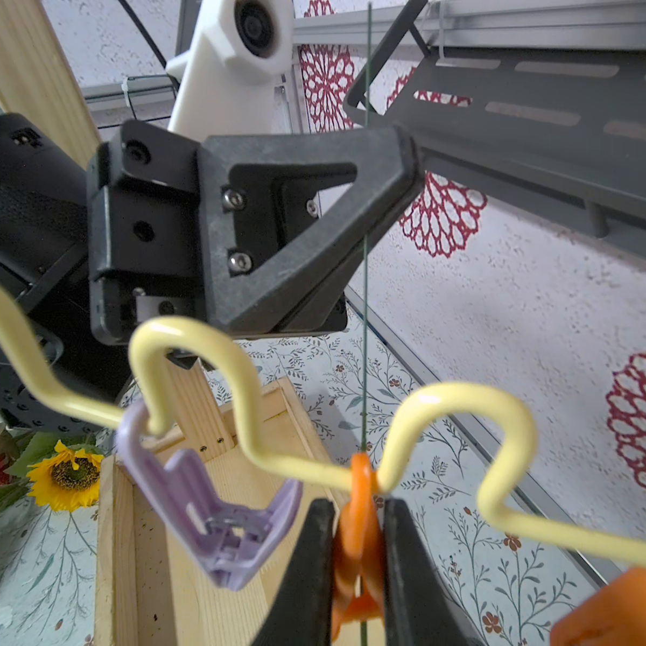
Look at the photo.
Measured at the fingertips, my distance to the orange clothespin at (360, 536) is 0.019 m.
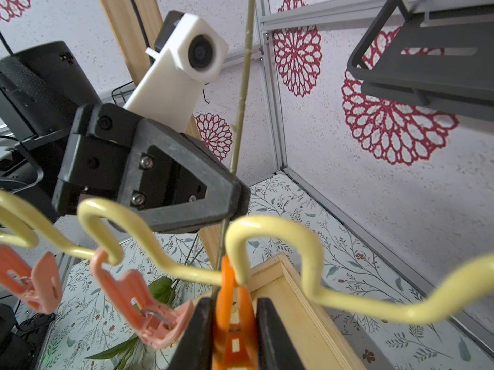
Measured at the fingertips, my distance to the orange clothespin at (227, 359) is 0.016 m.
